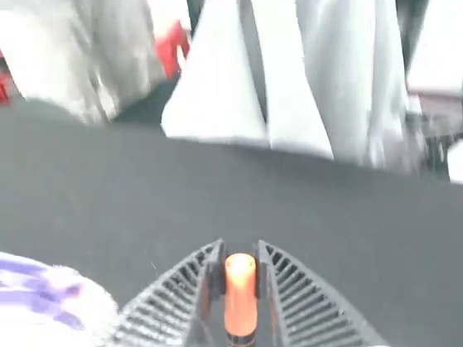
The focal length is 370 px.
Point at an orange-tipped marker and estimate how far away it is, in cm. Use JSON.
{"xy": [240, 264], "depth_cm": 12.5}
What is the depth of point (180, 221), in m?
0.420
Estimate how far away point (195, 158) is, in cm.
48.0
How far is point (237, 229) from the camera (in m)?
0.409
